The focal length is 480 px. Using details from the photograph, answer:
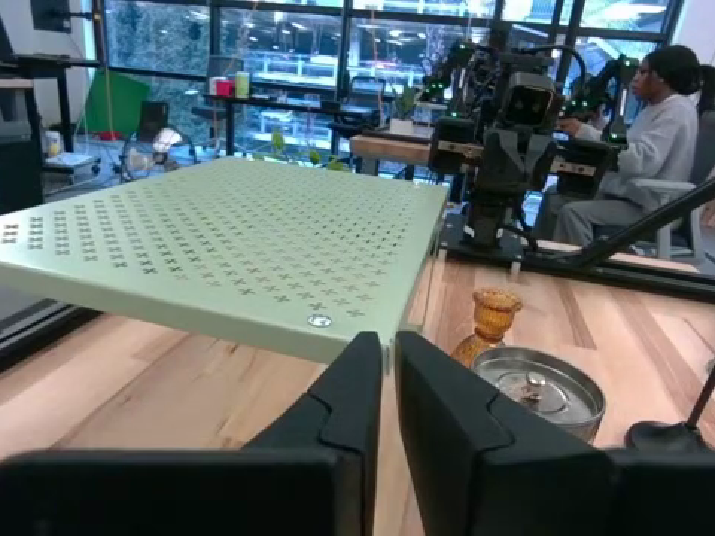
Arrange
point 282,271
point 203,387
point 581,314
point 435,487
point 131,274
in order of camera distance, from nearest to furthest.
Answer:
point 435,487 < point 131,274 < point 282,271 < point 203,387 < point 581,314

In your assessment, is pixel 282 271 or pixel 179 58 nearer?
pixel 282 271

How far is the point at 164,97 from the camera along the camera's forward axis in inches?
162.02

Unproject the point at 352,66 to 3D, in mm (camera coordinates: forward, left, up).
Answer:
(3964, 47, 1654)

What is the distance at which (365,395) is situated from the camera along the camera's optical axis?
0.074 meters

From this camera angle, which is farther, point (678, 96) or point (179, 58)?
point (179, 58)

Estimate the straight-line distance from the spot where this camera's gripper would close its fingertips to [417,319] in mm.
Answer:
439

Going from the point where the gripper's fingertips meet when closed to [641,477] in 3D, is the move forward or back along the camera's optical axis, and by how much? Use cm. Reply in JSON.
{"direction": "back", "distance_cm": 7.4}

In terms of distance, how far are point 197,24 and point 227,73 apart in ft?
1.474

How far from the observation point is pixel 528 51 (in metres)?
0.578

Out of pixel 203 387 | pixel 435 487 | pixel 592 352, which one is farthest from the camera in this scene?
pixel 592 352

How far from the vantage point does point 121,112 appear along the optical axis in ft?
13.468

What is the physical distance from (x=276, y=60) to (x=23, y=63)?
73.28 inches

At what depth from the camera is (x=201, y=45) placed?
3987 millimetres

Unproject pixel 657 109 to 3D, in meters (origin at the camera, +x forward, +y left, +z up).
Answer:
(2.125, -1.309, 0.692)

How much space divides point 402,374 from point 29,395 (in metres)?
0.374

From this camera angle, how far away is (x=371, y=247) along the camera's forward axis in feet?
0.907

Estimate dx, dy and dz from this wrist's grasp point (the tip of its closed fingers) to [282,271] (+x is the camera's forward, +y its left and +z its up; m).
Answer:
(0.122, 0.044, 0.018)

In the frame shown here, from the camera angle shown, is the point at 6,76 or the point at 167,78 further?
the point at 167,78

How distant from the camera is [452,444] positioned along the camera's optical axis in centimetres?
6.7

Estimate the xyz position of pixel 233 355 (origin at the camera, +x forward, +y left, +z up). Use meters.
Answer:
(0.436, 0.114, -0.079)

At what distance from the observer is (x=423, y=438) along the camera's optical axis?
0.081 metres

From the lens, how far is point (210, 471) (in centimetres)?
3.4

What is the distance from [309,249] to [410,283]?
6.4cm

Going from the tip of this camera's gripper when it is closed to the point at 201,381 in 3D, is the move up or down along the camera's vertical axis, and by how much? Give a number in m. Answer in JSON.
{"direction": "down", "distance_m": 0.074}

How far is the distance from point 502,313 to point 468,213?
373mm

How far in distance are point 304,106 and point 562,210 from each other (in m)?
2.472
